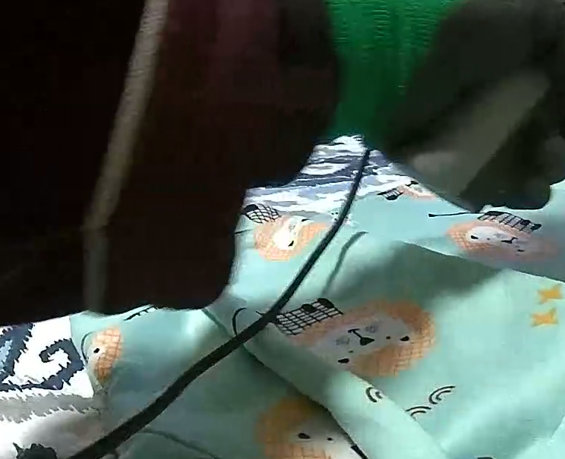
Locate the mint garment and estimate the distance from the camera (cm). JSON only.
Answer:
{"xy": [501, 341], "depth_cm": 19.5}

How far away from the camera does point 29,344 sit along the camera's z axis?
11.60 inches

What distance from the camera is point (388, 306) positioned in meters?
0.23

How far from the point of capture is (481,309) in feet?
0.70

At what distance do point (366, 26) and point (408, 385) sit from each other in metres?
0.12

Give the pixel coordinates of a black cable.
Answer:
(228, 341)

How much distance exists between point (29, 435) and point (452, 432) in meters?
0.18

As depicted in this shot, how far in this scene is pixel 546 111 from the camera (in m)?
0.21

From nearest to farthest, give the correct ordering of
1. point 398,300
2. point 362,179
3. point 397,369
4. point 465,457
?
point 465,457 → point 397,369 → point 398,300 → point 362,179

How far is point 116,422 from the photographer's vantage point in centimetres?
20.5

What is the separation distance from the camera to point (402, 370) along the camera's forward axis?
0.637 feet

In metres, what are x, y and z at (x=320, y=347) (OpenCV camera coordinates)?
(0.015, 0.046, 0.218)

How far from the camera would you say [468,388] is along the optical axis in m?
0.18

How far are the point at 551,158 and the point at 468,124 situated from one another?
4.0 centimetres

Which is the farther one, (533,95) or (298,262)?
(298,262)

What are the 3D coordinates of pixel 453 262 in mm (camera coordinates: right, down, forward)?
(78, 14, 250)

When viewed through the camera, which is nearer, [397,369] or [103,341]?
[397,369]

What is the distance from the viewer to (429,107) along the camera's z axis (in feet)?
0.66

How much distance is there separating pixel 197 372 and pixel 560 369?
0.14 meters
